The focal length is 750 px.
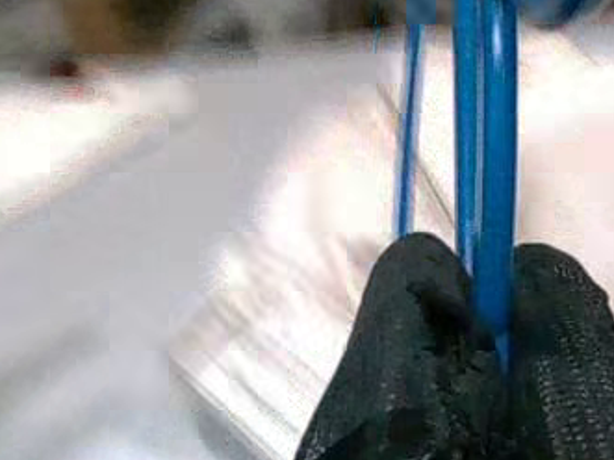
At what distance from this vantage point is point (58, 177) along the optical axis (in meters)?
0.62

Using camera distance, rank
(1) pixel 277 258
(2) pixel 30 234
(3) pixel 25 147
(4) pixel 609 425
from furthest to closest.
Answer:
(3) pixel 25 147 > (2) pixel 30 234 > (1) pixel 277 258 > (4) pixel 609 425

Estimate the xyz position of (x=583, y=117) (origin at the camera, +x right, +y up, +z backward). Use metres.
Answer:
(0.161, 0.065, -0.419)

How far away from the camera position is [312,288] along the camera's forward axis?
1.159 ft

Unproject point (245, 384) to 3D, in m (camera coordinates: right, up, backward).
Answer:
(-0.025, -0.065, -0.325)

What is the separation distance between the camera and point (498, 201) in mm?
84

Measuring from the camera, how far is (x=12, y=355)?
440mm

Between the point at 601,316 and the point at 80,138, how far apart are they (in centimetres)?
65.4

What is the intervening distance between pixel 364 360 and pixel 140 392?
334 millimetres

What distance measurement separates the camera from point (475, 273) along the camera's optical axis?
82 millimetres

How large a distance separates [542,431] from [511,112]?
0.04 meters

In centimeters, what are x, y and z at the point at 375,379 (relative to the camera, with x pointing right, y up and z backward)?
(0.6, -1.3, -6.8)

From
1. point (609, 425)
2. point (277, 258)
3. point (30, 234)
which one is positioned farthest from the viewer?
point (30, 234)

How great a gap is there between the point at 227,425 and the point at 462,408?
265 millimetres

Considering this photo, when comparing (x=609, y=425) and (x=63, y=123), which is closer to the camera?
(x=609, y=425)

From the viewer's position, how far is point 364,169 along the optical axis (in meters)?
0.41

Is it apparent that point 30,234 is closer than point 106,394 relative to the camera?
No

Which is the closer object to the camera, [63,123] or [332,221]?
[332,221]

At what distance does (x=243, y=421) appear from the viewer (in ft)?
1.03

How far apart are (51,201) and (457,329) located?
563mm

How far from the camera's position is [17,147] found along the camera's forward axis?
67.0cm

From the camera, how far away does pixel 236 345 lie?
34.1cm
